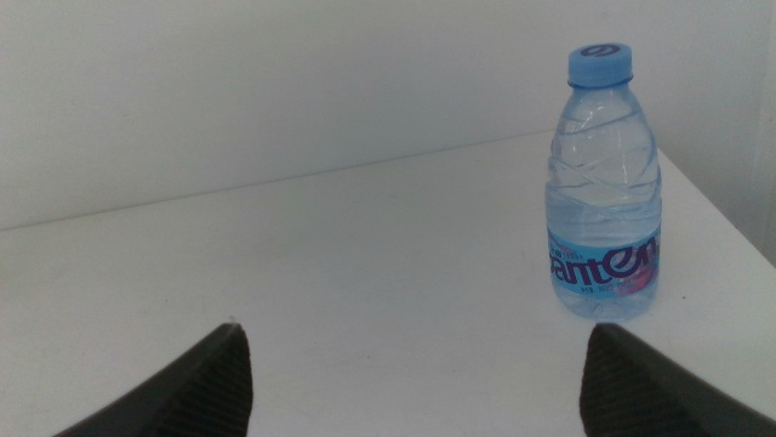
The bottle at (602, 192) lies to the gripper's right.
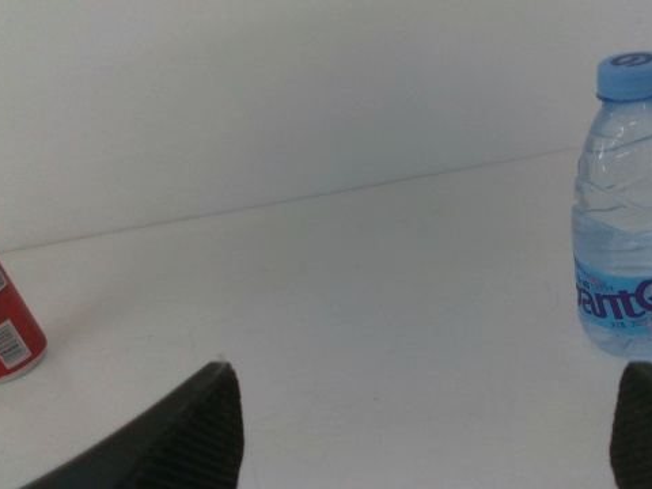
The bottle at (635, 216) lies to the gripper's right.
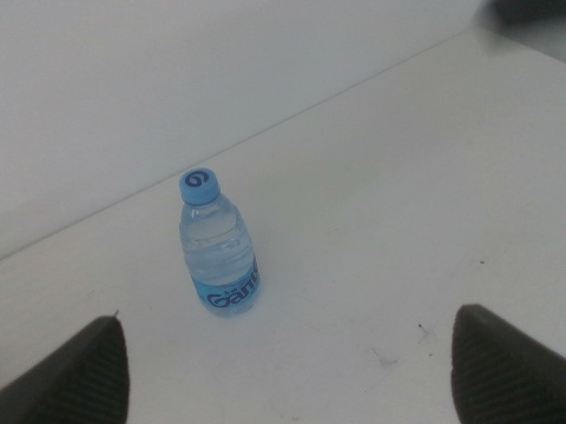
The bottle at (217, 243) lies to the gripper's left.
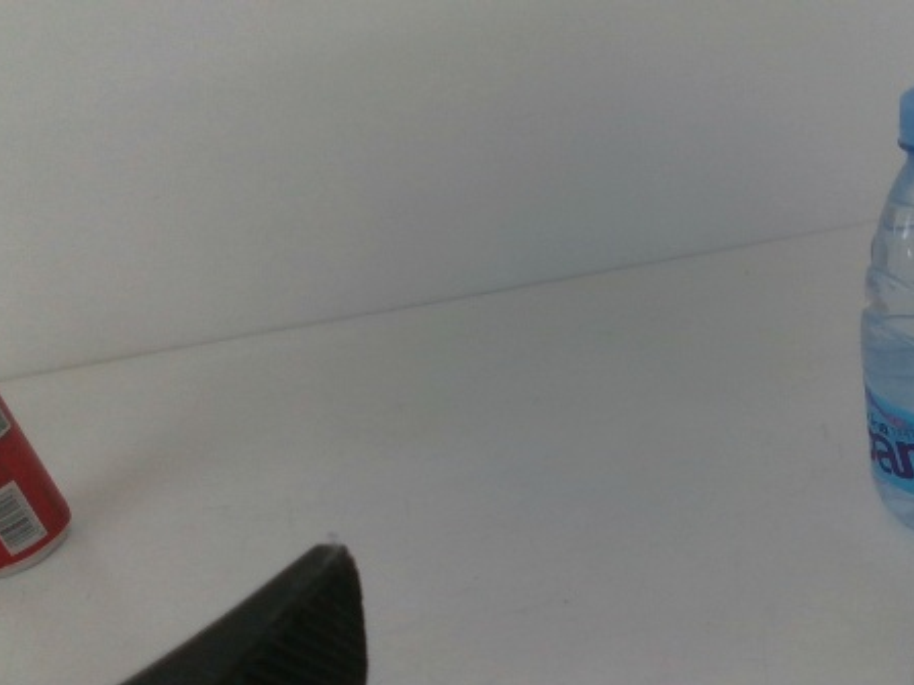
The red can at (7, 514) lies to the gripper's left.
